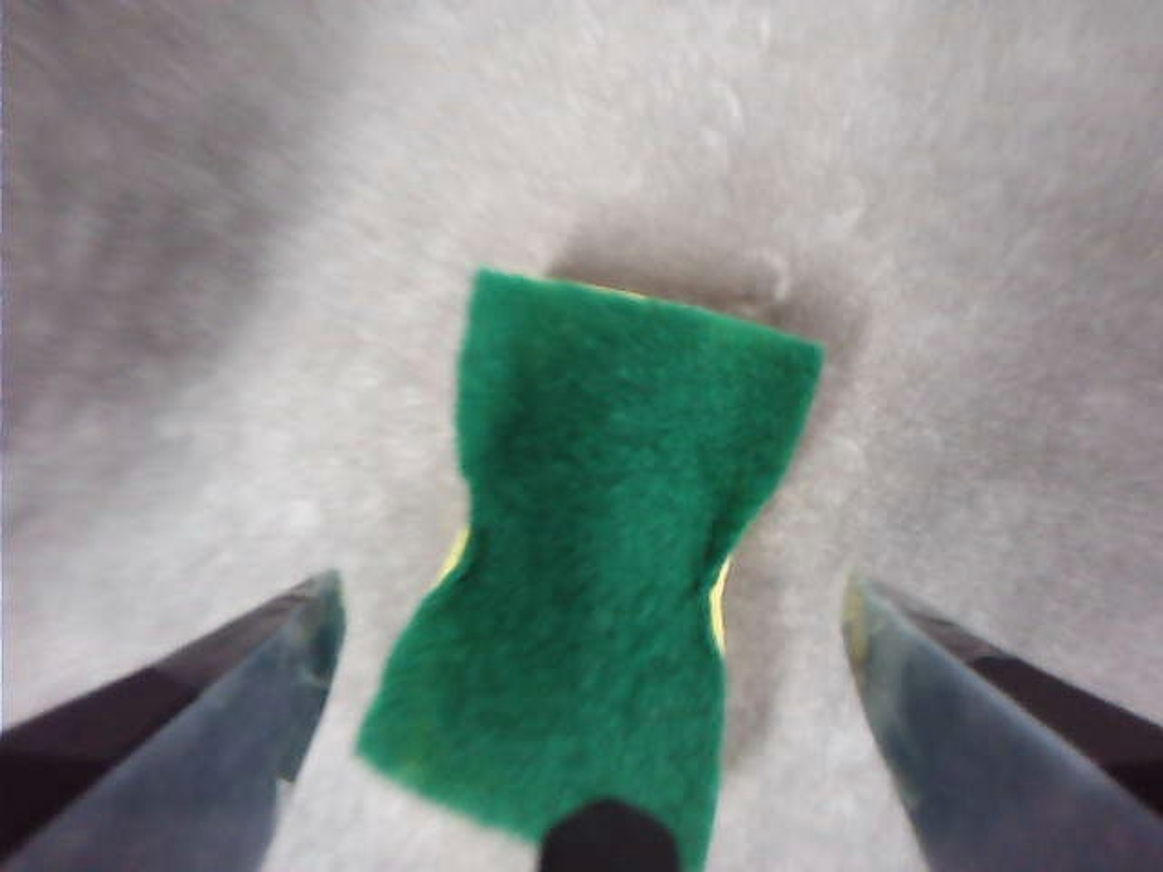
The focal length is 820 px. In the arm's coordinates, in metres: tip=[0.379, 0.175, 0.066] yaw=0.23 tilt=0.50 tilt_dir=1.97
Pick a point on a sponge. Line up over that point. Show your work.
Sponge: pixel (627, 426)
Spot straight below the gripper: (600, 587)
Gap right in the picture ≈ 0.005 m
Gap up in the picture ≈ 0.029 m
Picture right, in the arm's axes = (cos(yaw), sin(yaw)) = (cos(0.23), sin(0.23)) = (0.974, 0.228)
Picture up, in the arm's axes = (-sin(yaw), cos(yaw)) = (-0.228, 0.974)
Move = gap right · picture right + gap up · picture up = 0.005 · (0.974, 0.228) + 0.029 · (-0.228, 0.974) = (-0.002, 0.029) m
Goal = tip + move = (0.379, 0.175) + (-0.002, 0.029) = (0.377, 0.204) m
Distance to move = √((-0.002)² + 0.029²) = 0.029 m
Lined up before the move (within 0.02 m)? 0.029 ≥ 0.02, so no
